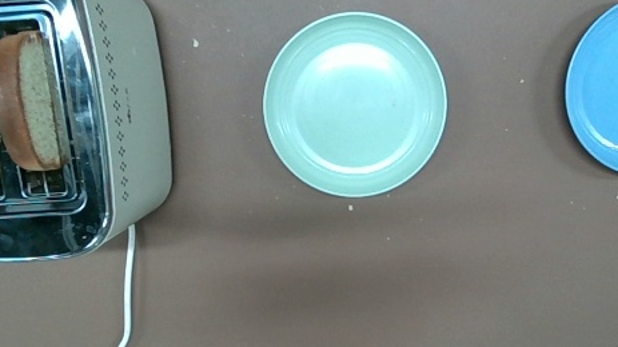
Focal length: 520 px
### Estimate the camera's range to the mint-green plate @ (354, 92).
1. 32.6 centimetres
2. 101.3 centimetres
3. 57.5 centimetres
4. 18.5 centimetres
3

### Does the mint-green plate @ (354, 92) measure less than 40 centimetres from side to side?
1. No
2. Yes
2

